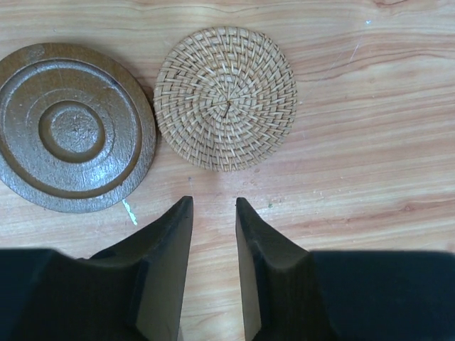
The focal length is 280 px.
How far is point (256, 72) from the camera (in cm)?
18.8
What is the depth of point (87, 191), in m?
0.189
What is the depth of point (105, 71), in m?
0.172
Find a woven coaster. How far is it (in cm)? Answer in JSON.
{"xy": [225, 99], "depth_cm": 19.0}
